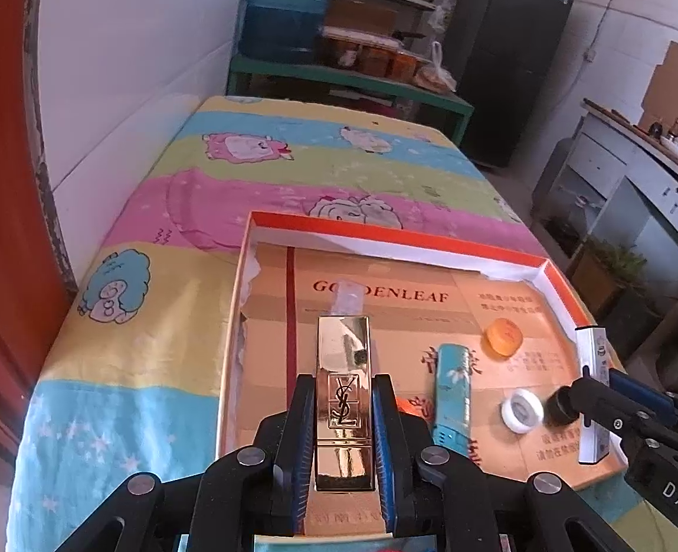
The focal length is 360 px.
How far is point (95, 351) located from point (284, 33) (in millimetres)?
1093

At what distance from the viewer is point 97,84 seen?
20.4 centimetres

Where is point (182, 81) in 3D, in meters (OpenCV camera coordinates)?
(-0.232, -0.289, 0.450)

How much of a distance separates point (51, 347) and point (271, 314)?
161mm

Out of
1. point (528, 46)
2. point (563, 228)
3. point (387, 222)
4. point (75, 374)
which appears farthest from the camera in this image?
point (528, 46)

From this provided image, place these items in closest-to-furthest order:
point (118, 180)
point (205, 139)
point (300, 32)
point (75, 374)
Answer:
point (75, 374), point (118, 180), point (205, 139), point (300, 32)

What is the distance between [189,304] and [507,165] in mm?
2606

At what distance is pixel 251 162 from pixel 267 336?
267mm

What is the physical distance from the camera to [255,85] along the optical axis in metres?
1.64

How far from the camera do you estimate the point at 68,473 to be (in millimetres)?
129

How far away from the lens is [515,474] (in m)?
0.19

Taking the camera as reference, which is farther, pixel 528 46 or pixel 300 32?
pixel 528 46

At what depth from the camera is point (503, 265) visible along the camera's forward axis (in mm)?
336

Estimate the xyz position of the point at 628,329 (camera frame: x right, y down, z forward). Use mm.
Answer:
(1062, 184, 1019)

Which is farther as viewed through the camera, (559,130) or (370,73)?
(559,130)

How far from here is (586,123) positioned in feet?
3.97

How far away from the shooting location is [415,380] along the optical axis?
0.23m

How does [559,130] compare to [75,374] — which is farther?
[559,130]

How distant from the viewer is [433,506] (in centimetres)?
6.1

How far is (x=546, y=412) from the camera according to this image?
227 mm

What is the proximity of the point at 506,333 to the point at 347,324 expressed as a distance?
0.19m

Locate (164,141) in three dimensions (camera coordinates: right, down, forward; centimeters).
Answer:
(-23.0, -17.9, 42.1)

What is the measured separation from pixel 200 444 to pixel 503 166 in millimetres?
2615
